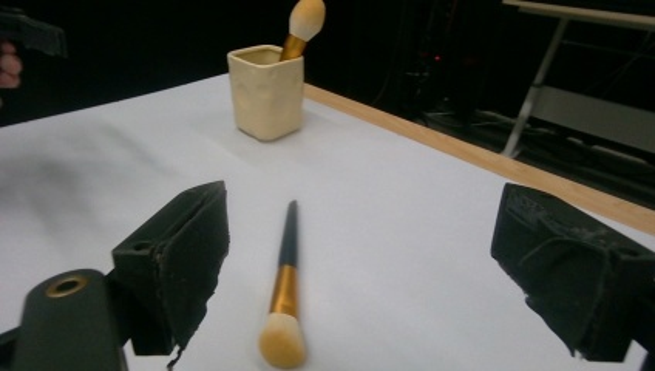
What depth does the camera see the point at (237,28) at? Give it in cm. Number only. 132.5
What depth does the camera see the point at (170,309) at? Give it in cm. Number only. 6.5
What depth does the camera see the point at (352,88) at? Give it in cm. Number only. 151.4
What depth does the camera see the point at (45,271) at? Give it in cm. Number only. 28.2
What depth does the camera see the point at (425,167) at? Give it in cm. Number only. 44.5
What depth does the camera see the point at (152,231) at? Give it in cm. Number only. 6.4
